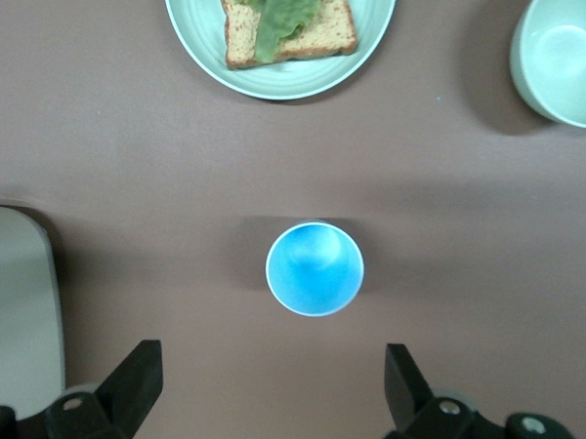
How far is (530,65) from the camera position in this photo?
0.329 metres

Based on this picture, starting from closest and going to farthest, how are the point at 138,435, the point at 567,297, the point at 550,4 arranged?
the point at 550,4, the point at 567,297, the point at 138,435

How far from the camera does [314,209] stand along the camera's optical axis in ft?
1.221

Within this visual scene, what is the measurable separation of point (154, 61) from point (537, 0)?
324 millimetres

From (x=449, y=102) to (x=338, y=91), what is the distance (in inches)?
4.12

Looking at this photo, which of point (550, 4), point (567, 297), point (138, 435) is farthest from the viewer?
point (138, 435)

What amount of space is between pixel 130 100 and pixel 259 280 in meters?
0.214

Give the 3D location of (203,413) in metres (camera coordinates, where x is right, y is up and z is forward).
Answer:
(-0.098, -0.213, 0.414)

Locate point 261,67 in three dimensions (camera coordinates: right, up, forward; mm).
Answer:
(-29, 139, 346)

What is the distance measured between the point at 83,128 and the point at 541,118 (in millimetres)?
437

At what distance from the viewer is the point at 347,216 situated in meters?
0.372

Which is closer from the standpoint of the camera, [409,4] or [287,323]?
[409,4]

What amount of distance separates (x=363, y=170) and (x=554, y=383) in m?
0.305

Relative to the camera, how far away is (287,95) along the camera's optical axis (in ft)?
1.094

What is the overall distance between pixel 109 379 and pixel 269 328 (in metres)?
0.285

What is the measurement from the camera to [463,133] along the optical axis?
354mm

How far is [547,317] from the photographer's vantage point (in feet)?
1.250

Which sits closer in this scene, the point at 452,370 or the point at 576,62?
the point at 576,62

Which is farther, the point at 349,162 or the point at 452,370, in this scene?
the point at 452,370

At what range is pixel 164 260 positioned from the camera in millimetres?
387

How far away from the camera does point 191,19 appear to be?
0.336 m

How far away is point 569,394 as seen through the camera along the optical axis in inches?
15.50

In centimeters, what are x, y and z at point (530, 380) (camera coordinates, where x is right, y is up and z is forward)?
(25.2, -17.1, 39.3)
